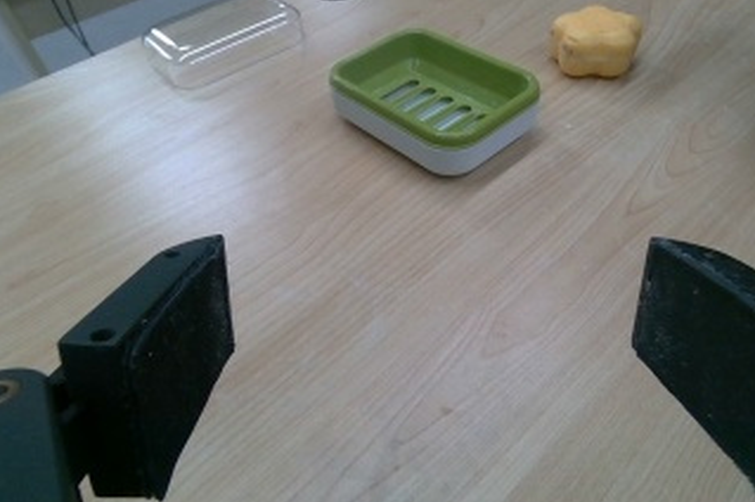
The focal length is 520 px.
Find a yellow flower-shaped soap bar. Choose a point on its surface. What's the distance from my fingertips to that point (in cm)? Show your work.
Where the fingertips would meet: at (427, 265), depth: about 11.2 cm
Yellow flower-shaped soap bar: at (595, 34), depth: about 36.4 cm
Ahead = object depth - fingertip depth = 36.4 - 11.2 = 25.2 cm
Right of the fingertips: about 14.2 cm
Down from the fingertips: about -16.0 cm
Total distance = sqrt(ahead^2 + right^2 + down^2) = sqrt(25.2^2 + 14.2^2 + (-16.0)^2) = 33.1 cm
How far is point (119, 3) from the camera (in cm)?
135.3
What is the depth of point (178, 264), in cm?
8.7
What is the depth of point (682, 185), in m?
0.304
